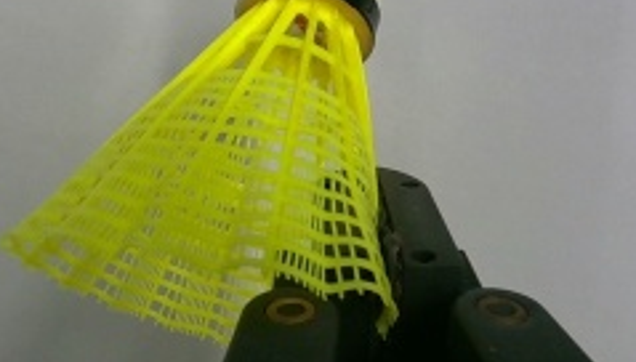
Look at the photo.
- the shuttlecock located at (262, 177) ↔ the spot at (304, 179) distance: 0.007 metres
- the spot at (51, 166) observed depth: 0.157 metres
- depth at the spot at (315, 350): 0.067 metres
